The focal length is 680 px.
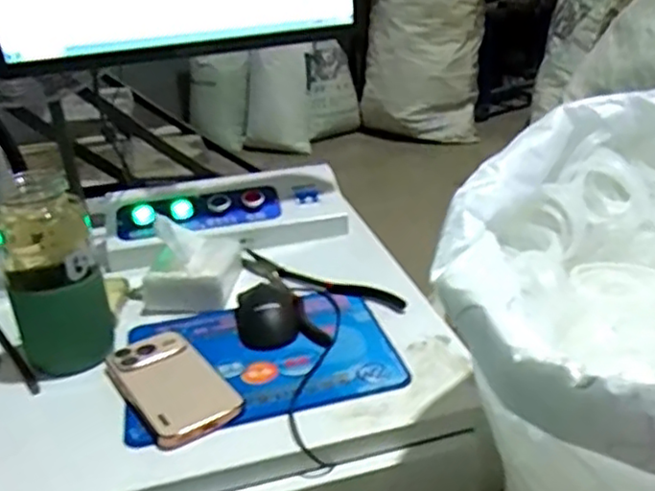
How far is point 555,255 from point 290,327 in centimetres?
31.4

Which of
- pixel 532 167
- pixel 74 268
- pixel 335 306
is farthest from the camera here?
pixel 335 306

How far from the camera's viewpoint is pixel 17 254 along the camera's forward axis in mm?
893

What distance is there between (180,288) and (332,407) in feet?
0.830

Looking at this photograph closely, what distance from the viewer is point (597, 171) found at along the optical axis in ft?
1.711

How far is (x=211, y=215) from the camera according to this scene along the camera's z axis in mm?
924

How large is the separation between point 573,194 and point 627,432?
0.863 ft

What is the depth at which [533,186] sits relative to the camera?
48.9cm

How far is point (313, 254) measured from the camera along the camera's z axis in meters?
0.916

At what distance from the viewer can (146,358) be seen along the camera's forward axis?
0.665 m

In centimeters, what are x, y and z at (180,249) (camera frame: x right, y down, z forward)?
(-15.9, 0.5, 74.8)

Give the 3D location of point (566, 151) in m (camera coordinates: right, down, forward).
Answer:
(0.183, -0.072, 0.512)

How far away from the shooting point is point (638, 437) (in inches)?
10.82

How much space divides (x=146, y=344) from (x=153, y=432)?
0.112 metres

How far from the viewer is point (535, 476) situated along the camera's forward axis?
40.7cm

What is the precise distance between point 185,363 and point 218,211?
317mm

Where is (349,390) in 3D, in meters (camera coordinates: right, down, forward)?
(0.020, 0.130, 0.611)

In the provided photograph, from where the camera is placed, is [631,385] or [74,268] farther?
[74,268]

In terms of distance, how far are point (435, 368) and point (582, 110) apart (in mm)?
266

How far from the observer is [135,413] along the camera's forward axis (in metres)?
0.607

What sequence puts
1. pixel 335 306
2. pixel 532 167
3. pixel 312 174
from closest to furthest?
pixel 532 167 < pixel 335 306 < pixel 312 174

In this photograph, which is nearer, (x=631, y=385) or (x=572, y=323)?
(x=631, y=385)
